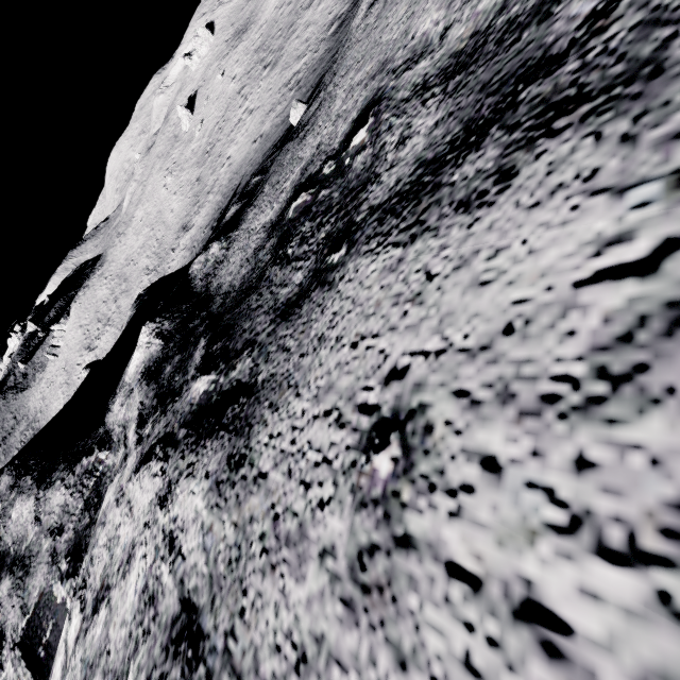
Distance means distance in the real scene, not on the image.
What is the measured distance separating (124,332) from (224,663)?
7.26m

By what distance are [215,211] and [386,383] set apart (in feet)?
104

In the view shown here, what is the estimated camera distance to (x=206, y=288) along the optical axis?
3596 mm

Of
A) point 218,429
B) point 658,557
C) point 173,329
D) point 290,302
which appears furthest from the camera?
point 173,329

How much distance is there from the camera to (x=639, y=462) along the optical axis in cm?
45

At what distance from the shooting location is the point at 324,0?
2612cm

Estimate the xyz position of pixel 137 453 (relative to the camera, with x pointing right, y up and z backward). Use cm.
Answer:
(-136, -76, -229)

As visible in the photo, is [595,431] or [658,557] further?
[595,431]

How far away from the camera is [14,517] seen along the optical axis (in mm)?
3730

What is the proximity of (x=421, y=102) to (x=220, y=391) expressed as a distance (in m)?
1.67

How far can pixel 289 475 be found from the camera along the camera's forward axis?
1.06 meters

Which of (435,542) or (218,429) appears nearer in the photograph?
(435,542)

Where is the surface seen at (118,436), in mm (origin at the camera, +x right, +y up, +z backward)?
(-2170, -942, -3330)

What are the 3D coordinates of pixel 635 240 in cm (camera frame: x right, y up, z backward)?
(49, 16, -56)

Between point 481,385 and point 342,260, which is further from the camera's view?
point 342,260

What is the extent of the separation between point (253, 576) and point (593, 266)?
3.78 feet

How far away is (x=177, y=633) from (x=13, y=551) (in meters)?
3.88

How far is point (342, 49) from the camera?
11.5 ft

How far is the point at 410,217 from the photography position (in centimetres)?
116

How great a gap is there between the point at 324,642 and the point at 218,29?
74.0m

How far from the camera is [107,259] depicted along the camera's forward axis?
65.4 meters

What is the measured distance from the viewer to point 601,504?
0.46m

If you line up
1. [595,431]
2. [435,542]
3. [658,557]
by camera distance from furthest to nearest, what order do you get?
[435,542], [595,431], [658,557]
